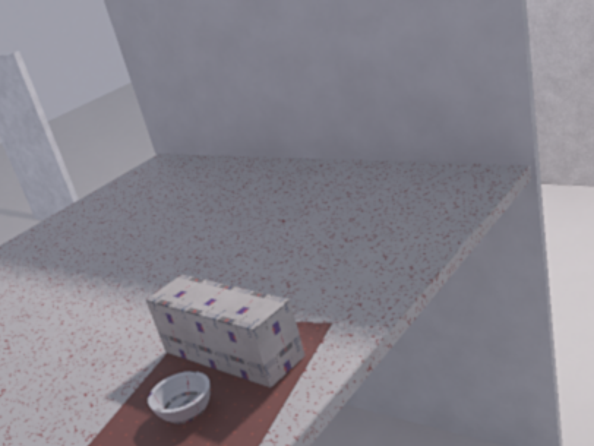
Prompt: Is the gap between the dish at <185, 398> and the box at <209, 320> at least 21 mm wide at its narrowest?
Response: yes

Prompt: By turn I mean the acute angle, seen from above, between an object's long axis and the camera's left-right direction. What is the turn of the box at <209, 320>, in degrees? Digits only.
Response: 40

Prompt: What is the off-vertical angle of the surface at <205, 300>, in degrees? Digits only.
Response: 90

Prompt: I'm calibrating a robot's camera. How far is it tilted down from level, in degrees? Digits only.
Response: 24

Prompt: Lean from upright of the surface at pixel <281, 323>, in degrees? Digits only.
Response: 0

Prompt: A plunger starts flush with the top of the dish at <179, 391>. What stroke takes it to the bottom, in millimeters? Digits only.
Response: 26

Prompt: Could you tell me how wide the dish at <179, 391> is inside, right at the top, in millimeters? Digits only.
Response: 68

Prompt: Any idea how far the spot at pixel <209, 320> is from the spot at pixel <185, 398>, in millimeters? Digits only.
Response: 104

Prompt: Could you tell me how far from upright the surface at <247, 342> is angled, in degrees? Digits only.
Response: 0

